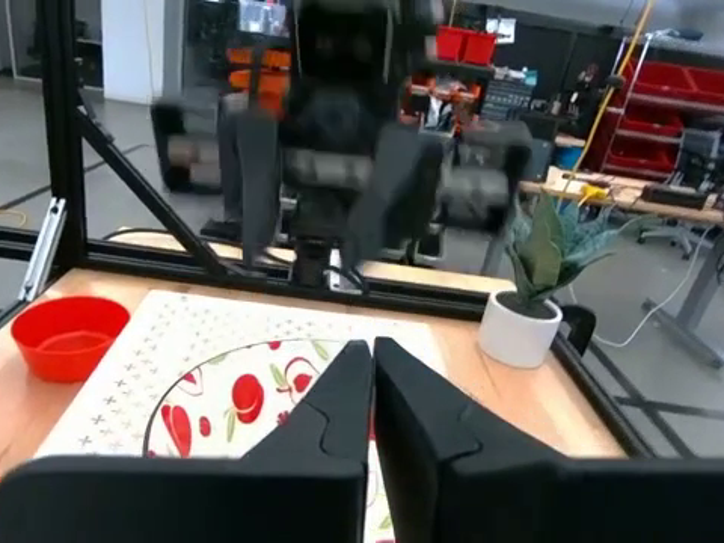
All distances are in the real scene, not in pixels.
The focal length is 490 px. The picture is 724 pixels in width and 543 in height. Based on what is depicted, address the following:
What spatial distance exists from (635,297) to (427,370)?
359.7 centimetres

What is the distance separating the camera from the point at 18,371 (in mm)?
484

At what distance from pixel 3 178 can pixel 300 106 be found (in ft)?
12.121

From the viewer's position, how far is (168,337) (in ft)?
1.056

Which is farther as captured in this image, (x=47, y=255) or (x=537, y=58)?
(x=537, y=58)

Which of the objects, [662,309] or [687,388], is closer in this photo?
[687,388]

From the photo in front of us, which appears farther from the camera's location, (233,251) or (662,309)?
(662,309)

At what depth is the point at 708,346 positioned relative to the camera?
2.646 metres

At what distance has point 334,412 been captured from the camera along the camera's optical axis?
0.070 metres

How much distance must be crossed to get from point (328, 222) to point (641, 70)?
5.072 meters

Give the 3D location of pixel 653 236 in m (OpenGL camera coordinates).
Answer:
(2.527, 0.309, -4.479)

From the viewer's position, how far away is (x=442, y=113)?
2.272 m

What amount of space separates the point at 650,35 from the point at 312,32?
5401 millimetres

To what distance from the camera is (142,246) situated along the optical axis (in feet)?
2.539

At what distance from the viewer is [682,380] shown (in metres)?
2.427

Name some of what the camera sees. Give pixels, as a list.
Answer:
- bowl [74,341]

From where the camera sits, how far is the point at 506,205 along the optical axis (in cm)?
23.3

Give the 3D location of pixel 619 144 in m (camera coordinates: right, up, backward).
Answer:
(2.216, 1.108, -4.437)
